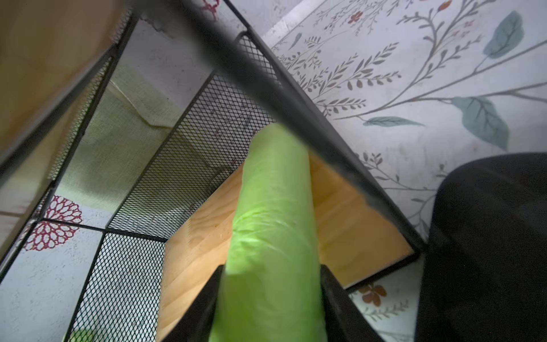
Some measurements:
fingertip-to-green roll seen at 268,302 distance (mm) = 25
